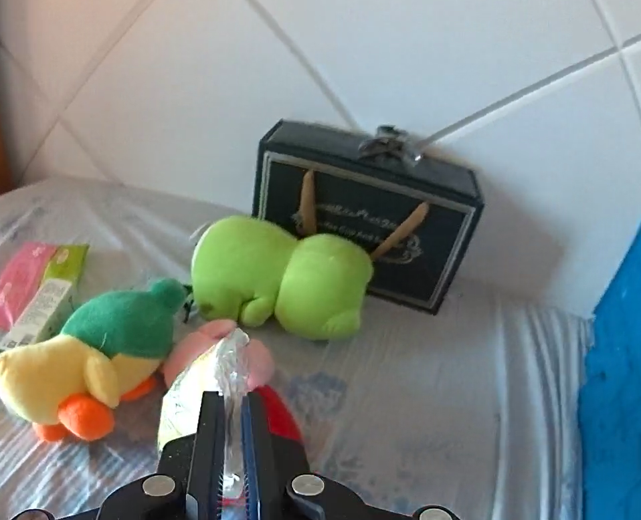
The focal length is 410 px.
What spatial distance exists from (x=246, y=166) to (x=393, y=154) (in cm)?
23.0

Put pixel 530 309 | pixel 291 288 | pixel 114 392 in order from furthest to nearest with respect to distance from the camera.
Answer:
pixel 530 309
pixel 291 288
pixel 114 392

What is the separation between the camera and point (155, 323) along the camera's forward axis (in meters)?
0.340

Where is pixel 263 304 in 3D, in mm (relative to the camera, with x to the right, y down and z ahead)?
(-62, 49, 450)

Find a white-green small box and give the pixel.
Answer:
(43, 301)

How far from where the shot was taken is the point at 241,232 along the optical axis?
0.458 m

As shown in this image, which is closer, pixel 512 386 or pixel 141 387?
pixel 141 387

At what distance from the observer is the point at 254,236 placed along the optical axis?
0.458 meters

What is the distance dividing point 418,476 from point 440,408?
0.094m

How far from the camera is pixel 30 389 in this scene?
248 millimetres

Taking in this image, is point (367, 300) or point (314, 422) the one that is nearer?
point (314, 422)

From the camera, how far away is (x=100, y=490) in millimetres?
274

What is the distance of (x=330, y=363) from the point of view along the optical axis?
0.454 meters

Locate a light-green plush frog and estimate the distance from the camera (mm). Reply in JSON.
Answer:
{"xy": [280, 277], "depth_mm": 451}

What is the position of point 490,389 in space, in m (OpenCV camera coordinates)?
(0.216, 0.152, 0.464)

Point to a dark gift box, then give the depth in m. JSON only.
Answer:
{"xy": [367, 220], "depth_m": 0.505}

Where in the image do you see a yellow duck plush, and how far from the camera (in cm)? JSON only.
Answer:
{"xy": [79, 361], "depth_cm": 27.9}

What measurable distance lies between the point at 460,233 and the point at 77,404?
44.5 centimetres

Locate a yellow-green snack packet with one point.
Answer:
(190, 394)

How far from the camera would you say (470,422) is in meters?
0.419

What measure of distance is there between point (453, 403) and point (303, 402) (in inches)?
6.92

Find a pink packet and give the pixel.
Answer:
[16, 281]

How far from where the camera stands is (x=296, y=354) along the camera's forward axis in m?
0.454
